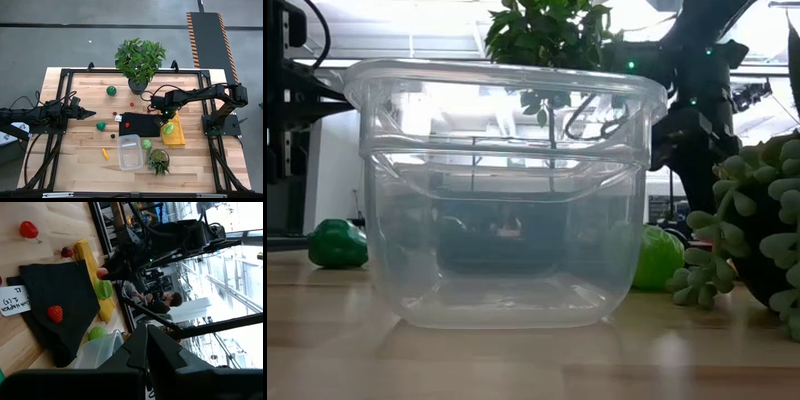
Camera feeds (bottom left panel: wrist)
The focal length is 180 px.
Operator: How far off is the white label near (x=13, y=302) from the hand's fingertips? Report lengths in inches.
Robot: Roughly 7.9 in
